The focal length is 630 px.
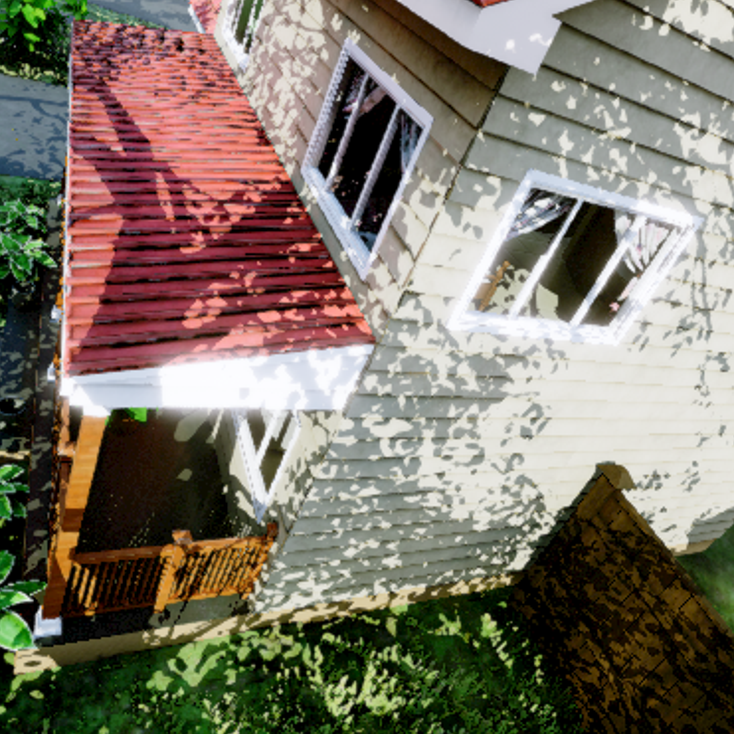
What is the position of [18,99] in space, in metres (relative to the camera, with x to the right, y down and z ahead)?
(-8.02, -6.25, 14.66)

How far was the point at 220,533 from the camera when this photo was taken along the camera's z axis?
7.35 m

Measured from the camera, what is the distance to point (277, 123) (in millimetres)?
7037

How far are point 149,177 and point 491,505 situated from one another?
16.1 feet

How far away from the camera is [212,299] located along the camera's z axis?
483 centimetres

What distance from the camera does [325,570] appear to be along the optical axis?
6717 millimetres

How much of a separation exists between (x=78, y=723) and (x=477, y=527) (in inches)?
161

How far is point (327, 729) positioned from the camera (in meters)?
6.57

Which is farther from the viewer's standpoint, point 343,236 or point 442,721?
point 442,721

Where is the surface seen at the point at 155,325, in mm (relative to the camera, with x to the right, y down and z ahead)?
(-1453, -315, 4521)

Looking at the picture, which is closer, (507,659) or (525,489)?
(525,489)

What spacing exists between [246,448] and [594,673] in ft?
15.2

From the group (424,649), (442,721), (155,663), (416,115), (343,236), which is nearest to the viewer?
(416,115)

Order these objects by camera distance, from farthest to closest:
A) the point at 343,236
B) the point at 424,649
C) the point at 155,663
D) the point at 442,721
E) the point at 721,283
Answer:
the point at 424,649
the point at 442,721
the point at 155,663
the point at 721,283
the point at 343,236

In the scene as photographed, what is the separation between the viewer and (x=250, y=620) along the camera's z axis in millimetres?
6883

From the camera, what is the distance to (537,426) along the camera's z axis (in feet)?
20.7

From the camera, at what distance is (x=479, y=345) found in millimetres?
5181

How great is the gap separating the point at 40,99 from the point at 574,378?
14.8 meters

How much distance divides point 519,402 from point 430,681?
130 inches

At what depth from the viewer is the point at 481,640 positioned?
26.1 feet

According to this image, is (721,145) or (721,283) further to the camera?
(721,283)

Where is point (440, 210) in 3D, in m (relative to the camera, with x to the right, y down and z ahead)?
(0.50, -1.06, 4.15)

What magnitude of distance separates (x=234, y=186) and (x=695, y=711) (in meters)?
6.75
